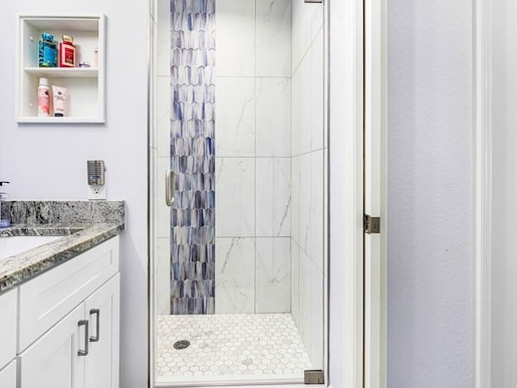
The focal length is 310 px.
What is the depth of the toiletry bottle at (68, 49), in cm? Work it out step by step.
Opposite edges: (67, 35), (67, 67)
True size ~ 15.2 cm
Apparent size = 67 - 35 = 32 px
Distance from the camera = focal length * true size / apparent size = 310 * 15.2 / 32 = 147.2 cm
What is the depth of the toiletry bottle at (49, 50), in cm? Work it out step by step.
Opposite edges: (47, 32), (47, 67)
True size ~ 16.3 cm
Apparent size = 67 - 32 = 35 px
Distance from the camera = focal length * true size / apparent size = 310 * 16.3 / 35 = 144.4 cm
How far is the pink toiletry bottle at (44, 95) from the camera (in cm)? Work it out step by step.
Opposite edges: (44, 77), (44, 117)
True size ~ 18.5 cm
Apparent size = 117 - 77 = 40 px
Distance from the camera = focal length * true size / apparent size = 310 * 18.5 / 40 = 143.4 cm
